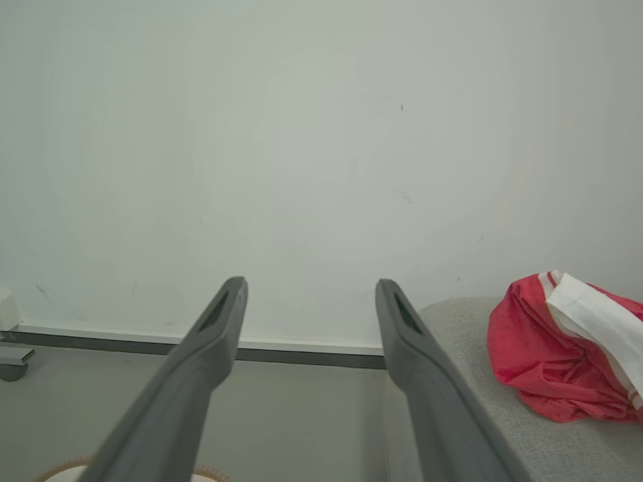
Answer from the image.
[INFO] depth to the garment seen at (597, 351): 25.2 cm
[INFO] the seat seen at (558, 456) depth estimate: 23.4 cm
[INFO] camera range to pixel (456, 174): 63.1 cm
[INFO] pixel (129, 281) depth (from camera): 77.9 cm
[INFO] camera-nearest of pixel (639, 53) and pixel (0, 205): Pixel (639, 53)
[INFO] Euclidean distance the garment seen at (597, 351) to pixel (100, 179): 85.6 cm
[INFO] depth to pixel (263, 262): 73.1 cm
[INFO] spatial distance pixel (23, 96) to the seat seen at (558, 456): 100.8 cm
